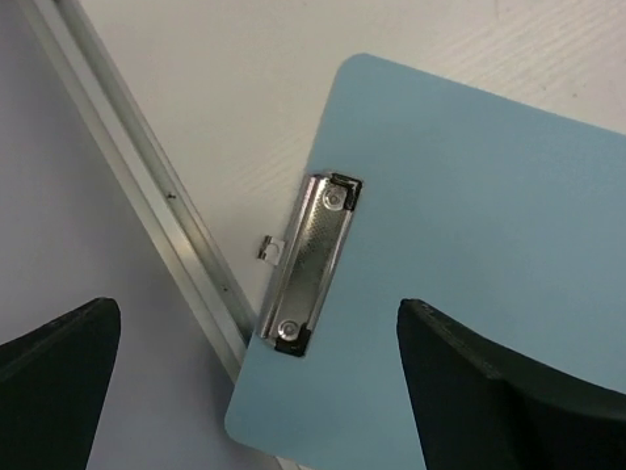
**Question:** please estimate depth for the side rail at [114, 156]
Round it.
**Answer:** 26 centimeters.

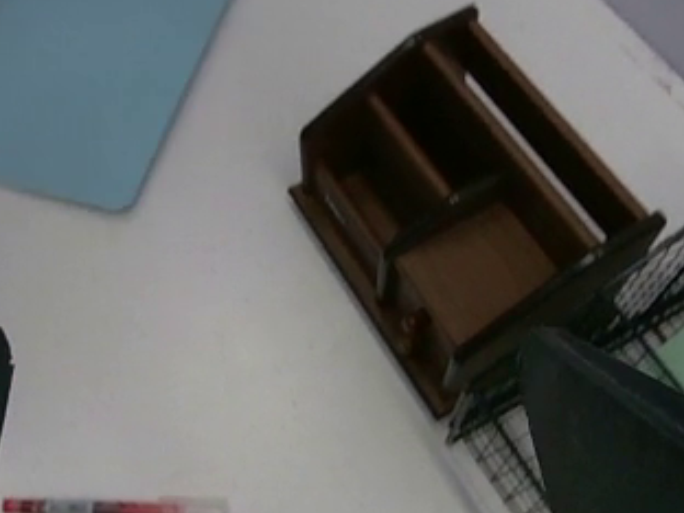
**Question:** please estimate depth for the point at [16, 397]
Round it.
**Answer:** 57 centimeters.

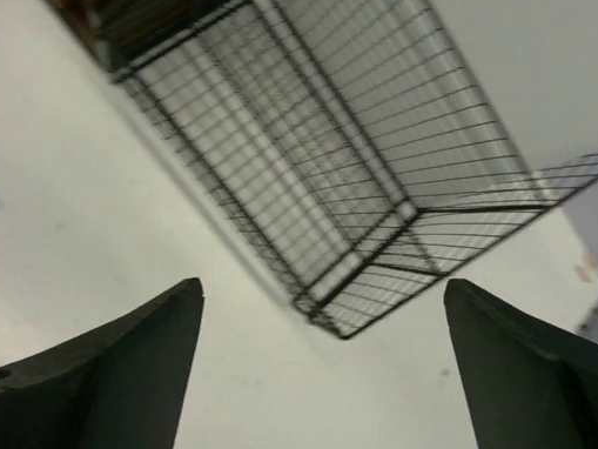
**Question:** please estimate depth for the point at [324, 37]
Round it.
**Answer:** 42 centimeters.

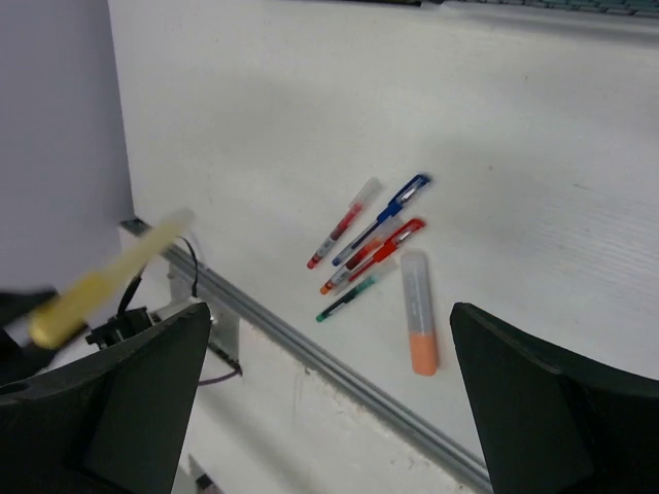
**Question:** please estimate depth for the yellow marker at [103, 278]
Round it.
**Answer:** 23 centimeters.

